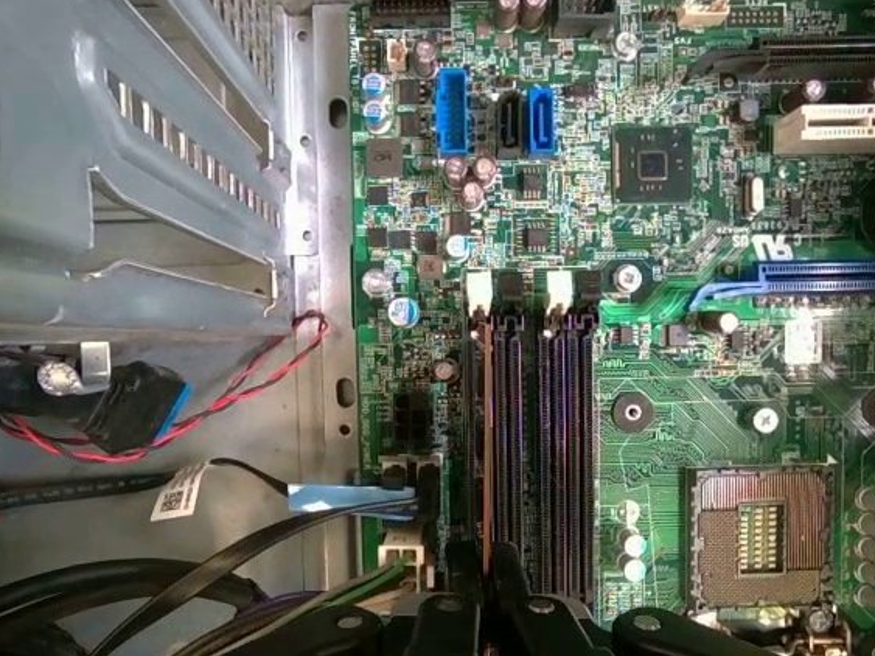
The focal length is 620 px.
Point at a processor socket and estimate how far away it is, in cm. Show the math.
Pixel: (754, 530)
Opposite edges: (690, 537), (829, 537)
Span in pixels = 829 - 690 = 139 px
True span: about 4.1 cm
Depth = focal length * true span / span in pixels = 620 * 4.1 / 139 = 18.3 cm
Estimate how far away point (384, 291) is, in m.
0.177
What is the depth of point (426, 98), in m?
0.174
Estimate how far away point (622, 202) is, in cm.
17.6
